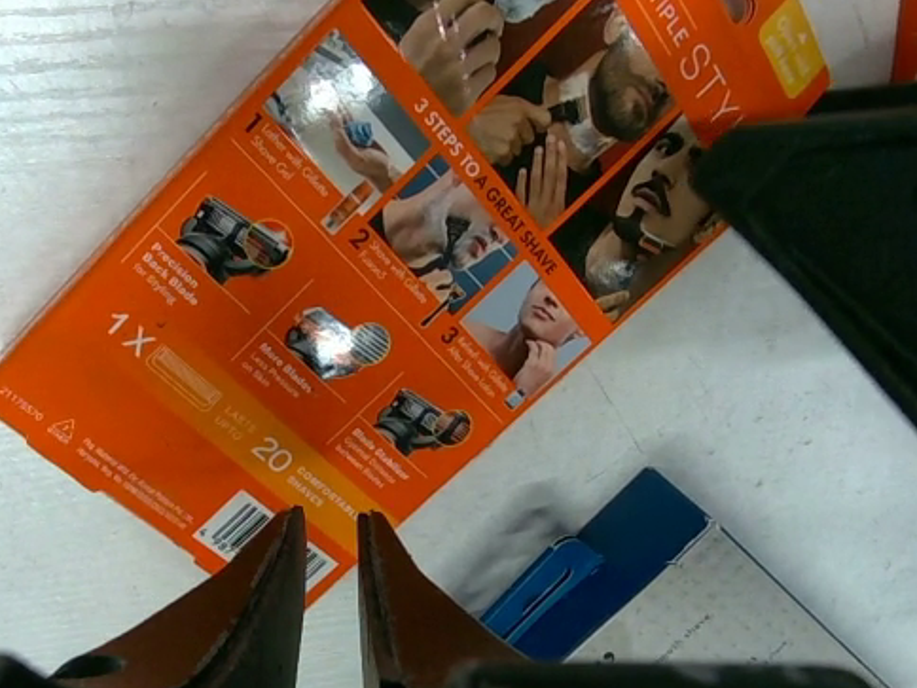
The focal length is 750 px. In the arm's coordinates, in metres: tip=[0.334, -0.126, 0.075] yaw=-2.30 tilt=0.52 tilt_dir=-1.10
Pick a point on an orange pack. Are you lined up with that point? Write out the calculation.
Orange pack: pixel (442, 199)
Spot straight below the gripper: (311, 451)
Error right in the image ≈ 0.030 m
Error up in the image ≈ 0.058 m
Image right, in the arm's axes = (cos(yaw), sin(yaw)) = (cos(-2.30), sin(-2.30)) = (-0.666, -0.746)
Image up, in the arm's axes = (-sin(yaw), cos(yaw)) = (0.746, -0.666)
Move = error right × image right + error up × image up = 0.030 × (-0.666, -0.746) + 0.058 × (0.746, -0.666) = (0.023, -0.061) m
Target = tip + move = (0.334, -0.126) + (0.023, -0.061) = (0.357, -0.187) m
Distance to move = √(0.023² + (-0.061)²) = 0.065 m
Lined up (within 0.02 m)? 0.065 ≥ 0.02, so no
